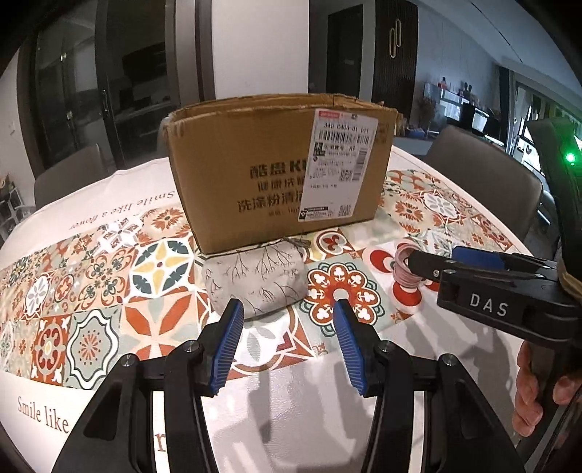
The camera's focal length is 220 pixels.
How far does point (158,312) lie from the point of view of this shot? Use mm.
Looks like 187 millimetres.
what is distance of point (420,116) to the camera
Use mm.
2081 millimetres from the camera.
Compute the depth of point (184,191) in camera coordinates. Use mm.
Roughly 183 millimetres from the viewpoint.
